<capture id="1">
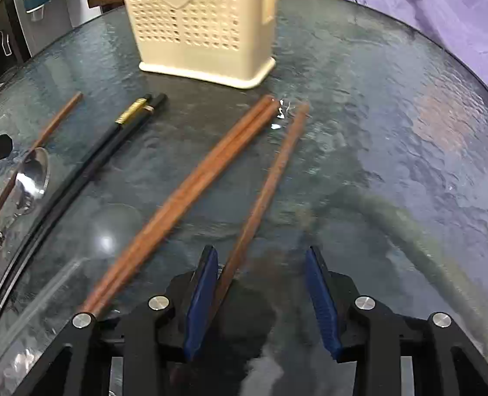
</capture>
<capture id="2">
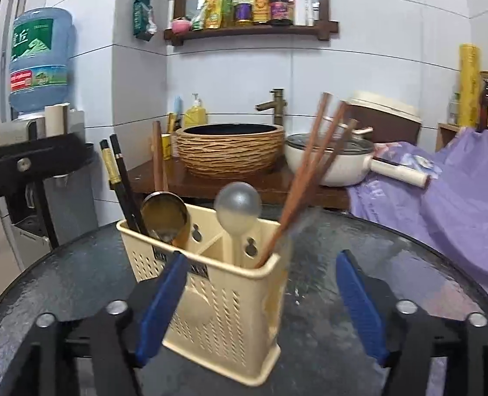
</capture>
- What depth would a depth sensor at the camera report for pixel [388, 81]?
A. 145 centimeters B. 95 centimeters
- B
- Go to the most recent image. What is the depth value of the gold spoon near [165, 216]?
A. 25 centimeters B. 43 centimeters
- A
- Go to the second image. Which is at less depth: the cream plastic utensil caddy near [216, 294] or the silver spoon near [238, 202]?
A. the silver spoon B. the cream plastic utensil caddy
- B
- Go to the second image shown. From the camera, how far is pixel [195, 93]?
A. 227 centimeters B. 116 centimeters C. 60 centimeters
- B
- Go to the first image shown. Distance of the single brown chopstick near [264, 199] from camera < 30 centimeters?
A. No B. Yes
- B
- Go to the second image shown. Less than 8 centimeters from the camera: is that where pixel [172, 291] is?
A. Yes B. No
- B
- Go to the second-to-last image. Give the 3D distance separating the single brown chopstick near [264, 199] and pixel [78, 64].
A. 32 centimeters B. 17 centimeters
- A
